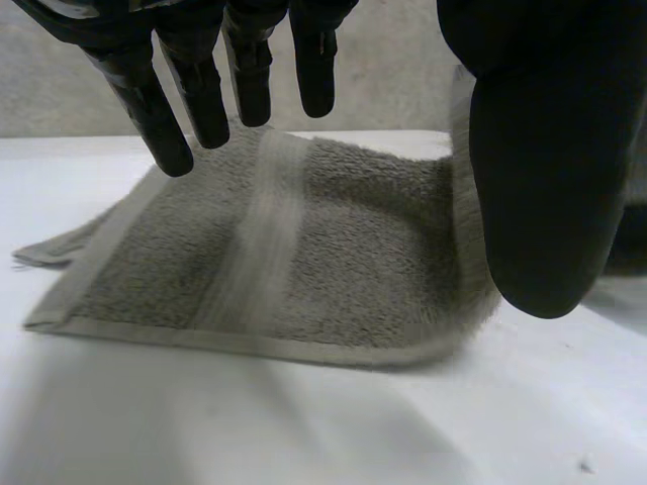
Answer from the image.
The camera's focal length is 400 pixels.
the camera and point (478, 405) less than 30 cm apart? Yes.
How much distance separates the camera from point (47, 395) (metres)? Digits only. 0.132
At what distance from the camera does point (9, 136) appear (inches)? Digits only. 21.5
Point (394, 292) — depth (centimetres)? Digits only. 20.2
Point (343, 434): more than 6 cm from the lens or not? Yes.
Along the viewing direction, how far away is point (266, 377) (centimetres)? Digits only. 15.1
